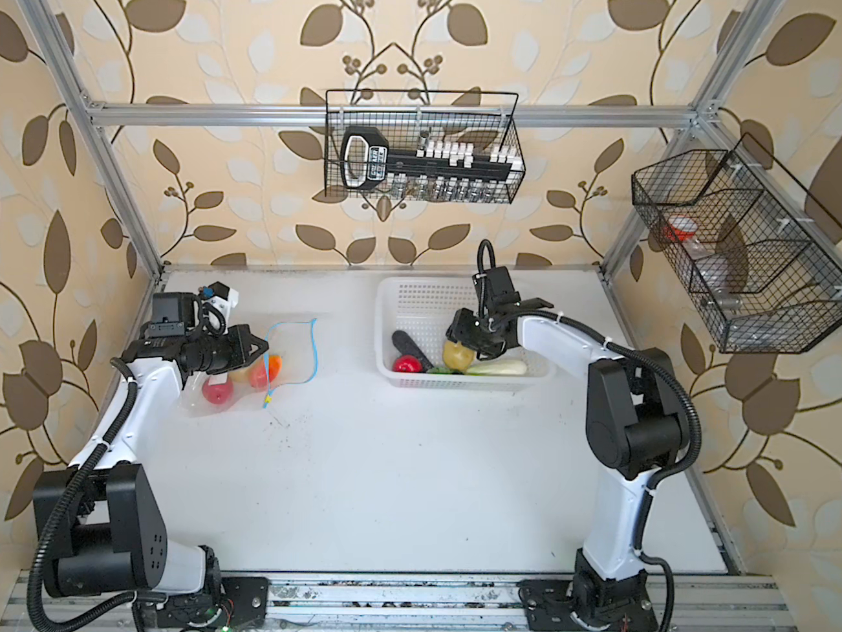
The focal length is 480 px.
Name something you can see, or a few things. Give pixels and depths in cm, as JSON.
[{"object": "red yellow toy mango", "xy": [266, 368], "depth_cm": 84.7}, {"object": "clear zip top bag", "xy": [291, 358], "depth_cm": 107.0}, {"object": "red toy apple", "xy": [218, 393], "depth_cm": 94.9}, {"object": "red toy tomato", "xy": [407, 364], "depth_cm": 97.0}, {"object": "dark toy eggplant", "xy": [405, 345], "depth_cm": 102.6}, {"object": "aluminium base rail", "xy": [304, 620], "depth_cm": 73.9}]
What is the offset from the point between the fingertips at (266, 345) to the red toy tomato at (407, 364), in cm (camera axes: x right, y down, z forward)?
26.7, 4.5, 11.4
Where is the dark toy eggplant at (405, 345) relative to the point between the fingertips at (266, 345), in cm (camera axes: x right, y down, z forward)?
26.9, 1.0, 17.1
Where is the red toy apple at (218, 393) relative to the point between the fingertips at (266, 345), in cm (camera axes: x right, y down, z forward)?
-11.2, 10.1, 9.3
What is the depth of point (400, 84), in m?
0.903
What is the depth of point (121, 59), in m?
0.875
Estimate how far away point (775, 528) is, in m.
0.772
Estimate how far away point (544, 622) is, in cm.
73.2
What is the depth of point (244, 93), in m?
0.922
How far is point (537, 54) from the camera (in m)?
0.860
